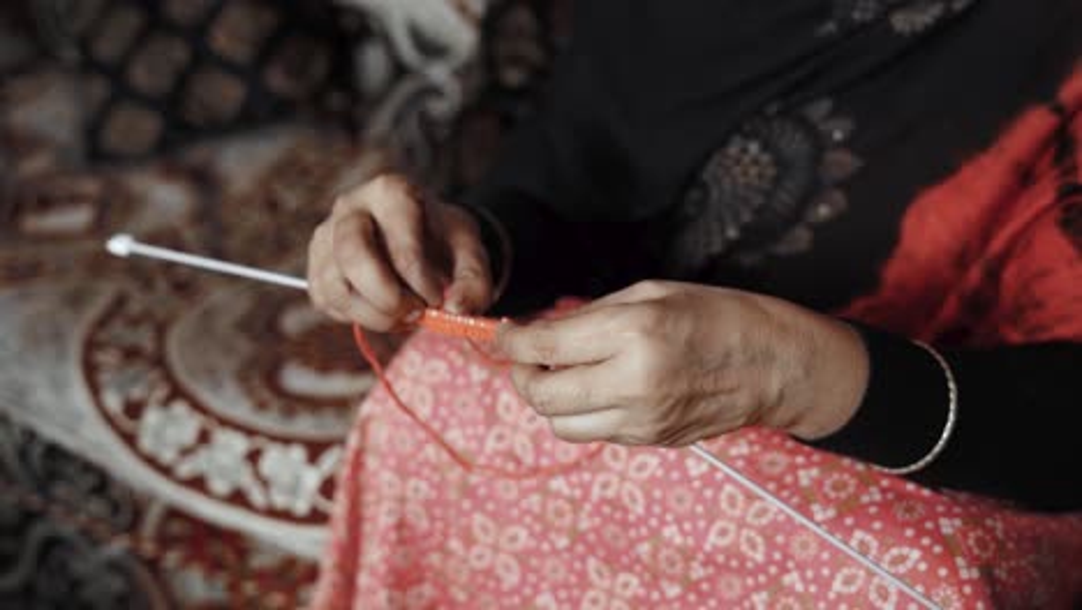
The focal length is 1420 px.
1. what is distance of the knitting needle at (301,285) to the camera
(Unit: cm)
70.3 centimetres
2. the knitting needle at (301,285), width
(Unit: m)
0.004 metres
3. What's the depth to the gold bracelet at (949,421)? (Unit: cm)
64.7 centimetres
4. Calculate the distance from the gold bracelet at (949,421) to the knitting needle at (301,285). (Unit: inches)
12.5 inches
